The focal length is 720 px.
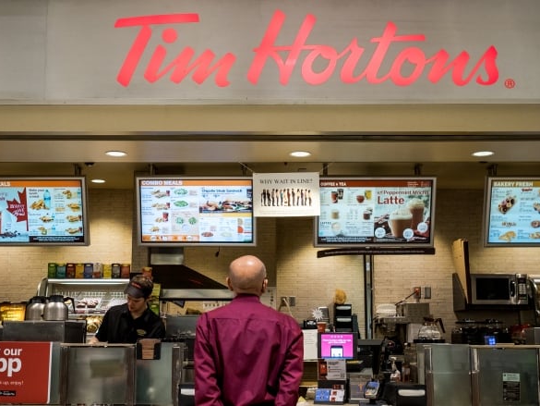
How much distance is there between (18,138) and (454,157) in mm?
3701

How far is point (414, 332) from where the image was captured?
33.2 feet

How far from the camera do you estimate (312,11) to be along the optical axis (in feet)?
18.2

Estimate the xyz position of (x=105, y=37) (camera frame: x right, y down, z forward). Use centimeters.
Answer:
(-125, -126, 550)

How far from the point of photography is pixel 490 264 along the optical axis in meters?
10.9

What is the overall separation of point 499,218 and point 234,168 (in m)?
3.38

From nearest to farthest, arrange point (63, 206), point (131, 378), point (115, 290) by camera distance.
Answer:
point (131, 378) → point (63, 206) → point (115, 290)

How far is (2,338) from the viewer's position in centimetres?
527

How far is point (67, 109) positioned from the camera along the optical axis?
554cm

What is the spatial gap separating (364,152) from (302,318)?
19.1ft

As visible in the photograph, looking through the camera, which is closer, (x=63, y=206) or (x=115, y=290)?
(x=63, y=206)

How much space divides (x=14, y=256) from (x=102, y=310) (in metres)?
2.00

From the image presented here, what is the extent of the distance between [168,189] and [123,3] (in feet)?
6.22

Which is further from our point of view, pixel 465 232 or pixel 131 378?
pixel 465 232

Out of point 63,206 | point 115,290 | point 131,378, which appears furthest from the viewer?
point 115,290

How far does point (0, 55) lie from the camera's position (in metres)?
5.46

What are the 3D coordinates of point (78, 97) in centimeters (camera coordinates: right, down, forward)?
(-146, -80, 547)

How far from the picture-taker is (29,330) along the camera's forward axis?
524 centimetres

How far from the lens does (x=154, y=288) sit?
8019 mm

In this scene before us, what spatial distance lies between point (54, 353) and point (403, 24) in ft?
11.6

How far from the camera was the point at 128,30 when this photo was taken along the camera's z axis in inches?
217

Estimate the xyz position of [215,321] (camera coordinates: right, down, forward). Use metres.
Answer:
(-0.27, 0.58, 3.52)

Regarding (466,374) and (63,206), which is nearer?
(466,374)
